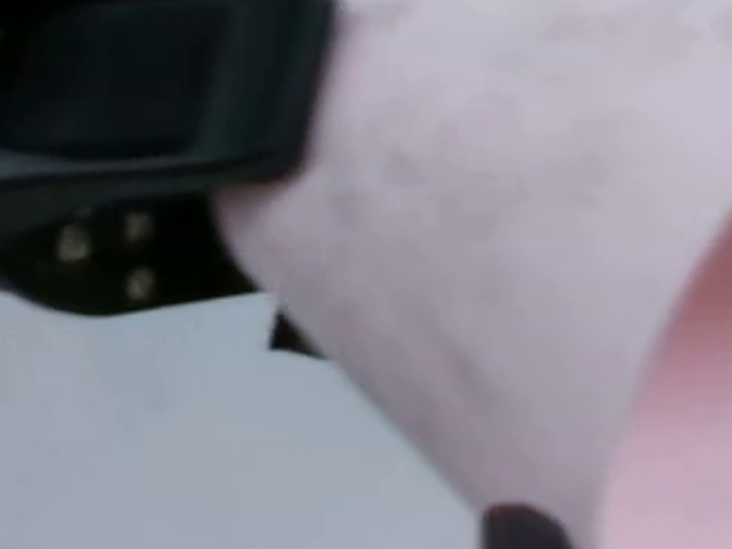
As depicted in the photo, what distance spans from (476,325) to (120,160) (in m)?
0.051

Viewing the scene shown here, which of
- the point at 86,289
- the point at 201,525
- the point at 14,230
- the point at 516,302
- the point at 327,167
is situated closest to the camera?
the point at 516,302

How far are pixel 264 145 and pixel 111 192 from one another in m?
0.023

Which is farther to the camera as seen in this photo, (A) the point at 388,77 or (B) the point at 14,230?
(B) the point at 14,230

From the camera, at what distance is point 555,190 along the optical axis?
13.9 centimetres

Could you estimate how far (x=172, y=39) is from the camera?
0.169 metres

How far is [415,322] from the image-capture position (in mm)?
155

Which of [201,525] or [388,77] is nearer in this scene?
[388,77]

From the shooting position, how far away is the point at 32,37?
0.624 ft

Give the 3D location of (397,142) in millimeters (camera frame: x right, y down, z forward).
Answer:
(4, -15, 155)

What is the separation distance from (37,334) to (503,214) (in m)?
0.520

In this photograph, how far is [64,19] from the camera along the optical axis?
186 millimetres

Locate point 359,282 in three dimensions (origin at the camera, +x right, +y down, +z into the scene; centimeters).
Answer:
(-0.1, 0.1, 16.2)

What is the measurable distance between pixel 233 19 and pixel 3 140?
0.149 feet

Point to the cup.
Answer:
[663,277]

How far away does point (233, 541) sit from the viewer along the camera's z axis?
0.620m

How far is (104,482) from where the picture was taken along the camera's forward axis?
63.2 cm

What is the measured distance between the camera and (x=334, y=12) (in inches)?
6.46
